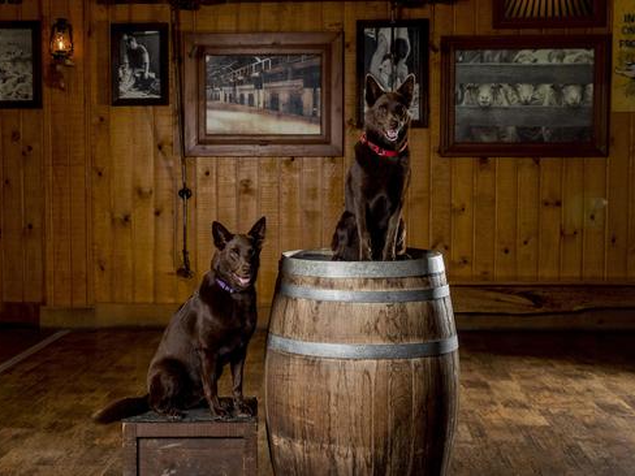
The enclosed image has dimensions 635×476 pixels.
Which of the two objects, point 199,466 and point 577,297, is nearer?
point 199,466

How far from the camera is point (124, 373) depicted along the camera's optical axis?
17.4ft

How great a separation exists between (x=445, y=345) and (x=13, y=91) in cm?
491

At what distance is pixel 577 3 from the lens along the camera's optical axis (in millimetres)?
6658

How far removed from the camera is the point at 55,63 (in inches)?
262

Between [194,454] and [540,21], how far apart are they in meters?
4.69

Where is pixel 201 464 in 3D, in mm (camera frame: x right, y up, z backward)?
(-363, -708, -2965)

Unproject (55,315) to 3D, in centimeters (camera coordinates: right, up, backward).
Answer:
(-190, -56, -686)

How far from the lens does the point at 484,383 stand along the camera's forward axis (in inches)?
202

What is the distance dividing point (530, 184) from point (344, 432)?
4354 mm

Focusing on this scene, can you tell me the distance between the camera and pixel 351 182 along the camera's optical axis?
9.94 feet

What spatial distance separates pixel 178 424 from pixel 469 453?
139 cm

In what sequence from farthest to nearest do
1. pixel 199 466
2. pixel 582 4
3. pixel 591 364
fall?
pixel 582 4 > pixel 591 364 > pixel 199 466

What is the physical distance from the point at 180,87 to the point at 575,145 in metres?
2.80

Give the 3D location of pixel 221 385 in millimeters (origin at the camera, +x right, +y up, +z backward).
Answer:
(-506, -782, -5038)

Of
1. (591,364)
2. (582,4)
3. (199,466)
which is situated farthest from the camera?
(582,4)

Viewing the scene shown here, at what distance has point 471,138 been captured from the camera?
6731 mm

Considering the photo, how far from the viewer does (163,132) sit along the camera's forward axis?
22.2 feet

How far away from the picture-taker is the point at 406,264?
279cm

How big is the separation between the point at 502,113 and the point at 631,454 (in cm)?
338

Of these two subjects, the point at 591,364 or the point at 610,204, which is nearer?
the point at 591,364

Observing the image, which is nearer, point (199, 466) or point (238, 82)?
point (199, 466)

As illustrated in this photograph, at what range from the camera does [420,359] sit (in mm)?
2784
